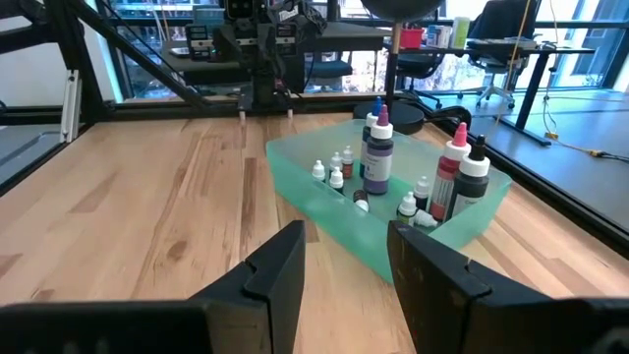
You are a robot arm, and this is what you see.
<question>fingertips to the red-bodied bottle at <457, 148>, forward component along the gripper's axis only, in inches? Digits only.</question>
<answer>9.7</answer>
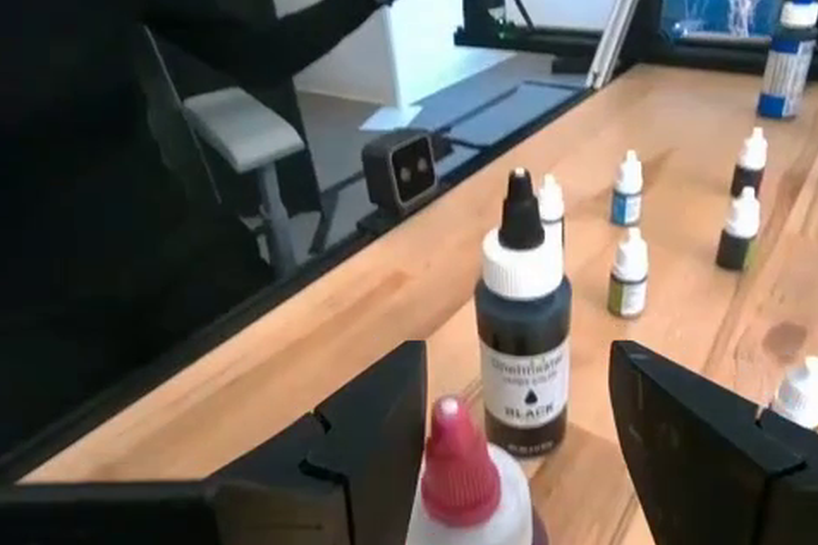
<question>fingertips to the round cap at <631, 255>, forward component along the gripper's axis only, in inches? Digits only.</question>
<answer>6.7</answer>
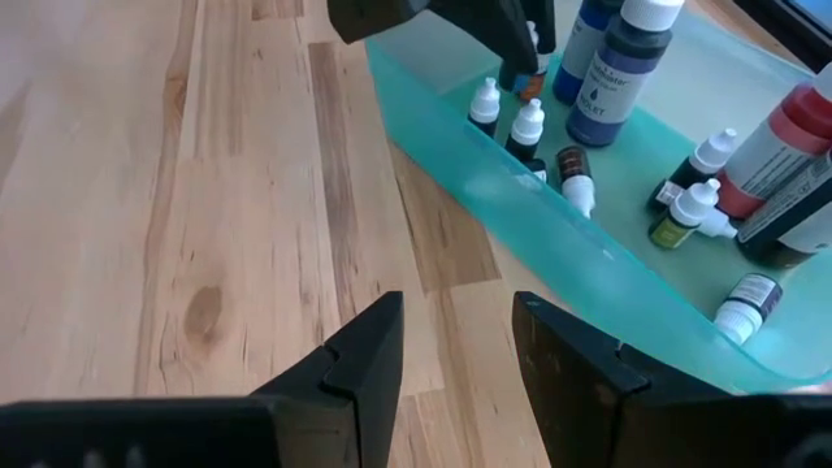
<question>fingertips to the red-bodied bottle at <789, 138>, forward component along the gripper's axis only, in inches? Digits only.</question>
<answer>4.7</answer>
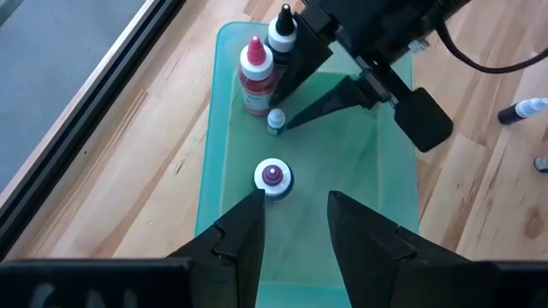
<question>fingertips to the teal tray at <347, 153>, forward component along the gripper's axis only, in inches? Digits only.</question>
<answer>7.7</answer>
